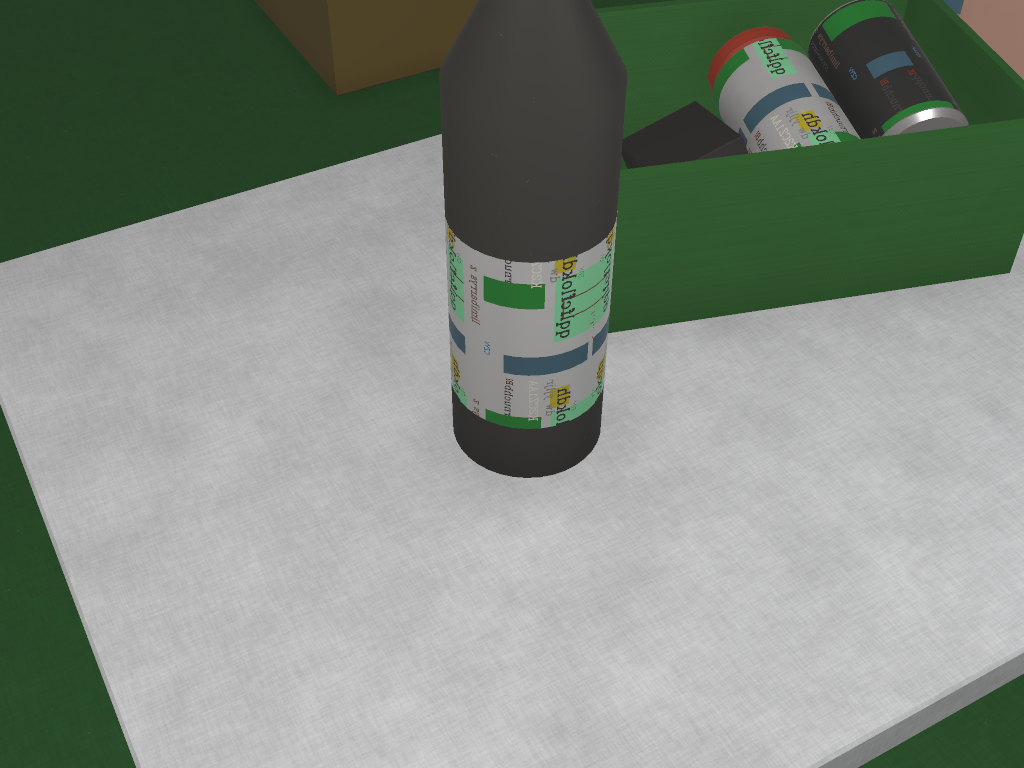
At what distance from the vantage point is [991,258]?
2.760 ft

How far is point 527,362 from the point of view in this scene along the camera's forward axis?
0.656 metres

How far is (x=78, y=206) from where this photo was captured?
197.0 cm

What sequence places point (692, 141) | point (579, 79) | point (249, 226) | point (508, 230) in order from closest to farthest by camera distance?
point (579, 79), point (508, 230), point (692, 141), point (249, 226)

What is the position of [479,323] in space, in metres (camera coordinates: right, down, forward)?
(-0.017, -0.031, 0.649)

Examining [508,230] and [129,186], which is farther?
[129,186]

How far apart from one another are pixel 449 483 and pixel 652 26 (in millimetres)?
377

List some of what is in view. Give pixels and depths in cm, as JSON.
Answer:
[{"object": "can", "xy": [880, 72], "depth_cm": 81.4}]

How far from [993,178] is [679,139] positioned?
20.1 centimetres

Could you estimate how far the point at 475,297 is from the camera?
638mm

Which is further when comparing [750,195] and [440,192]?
[440,192]

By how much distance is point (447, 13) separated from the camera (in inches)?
87.21

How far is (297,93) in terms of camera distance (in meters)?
2.218

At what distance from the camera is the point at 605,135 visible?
1.897ft

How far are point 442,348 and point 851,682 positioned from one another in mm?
323

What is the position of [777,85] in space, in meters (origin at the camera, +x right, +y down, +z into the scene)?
(0.174, -0.195, 0.823)

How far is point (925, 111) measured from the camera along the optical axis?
0.787 metres

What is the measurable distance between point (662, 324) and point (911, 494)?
193mm
